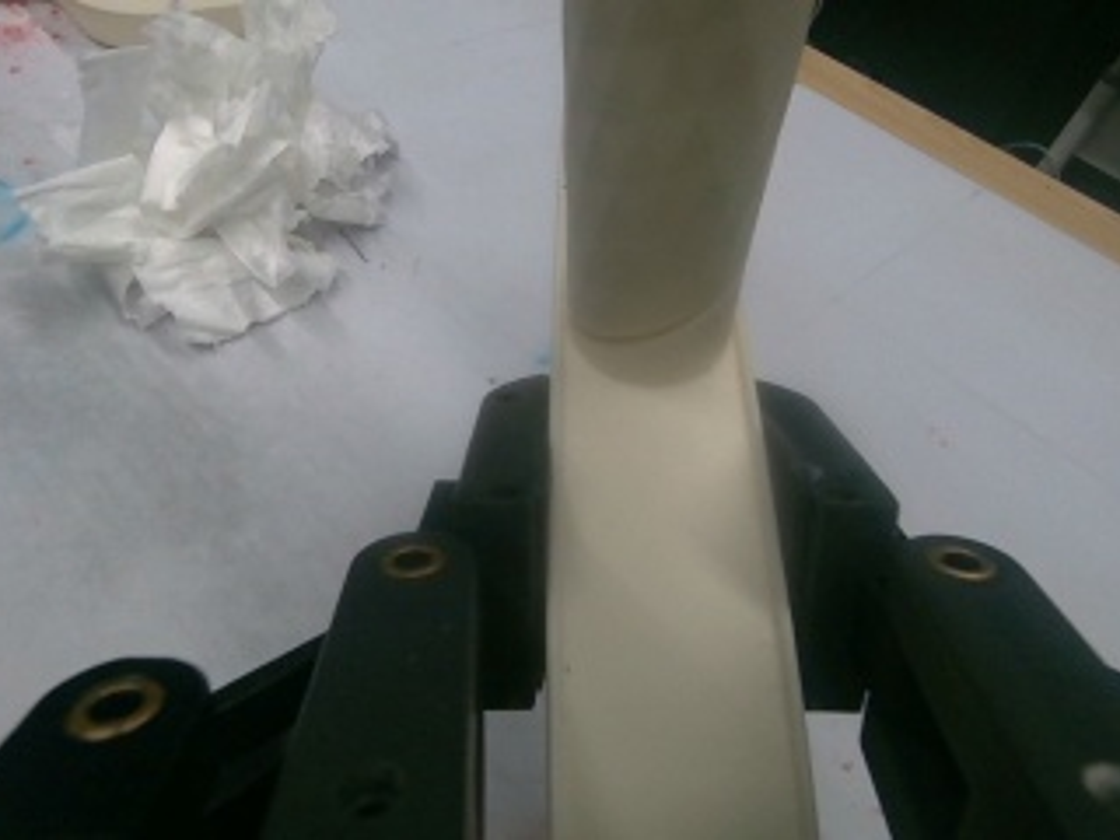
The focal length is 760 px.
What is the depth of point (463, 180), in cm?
31.8
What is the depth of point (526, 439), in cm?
9.1
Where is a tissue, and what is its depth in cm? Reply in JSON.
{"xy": [222, 159], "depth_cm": 22.7}
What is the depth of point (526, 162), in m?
0.33
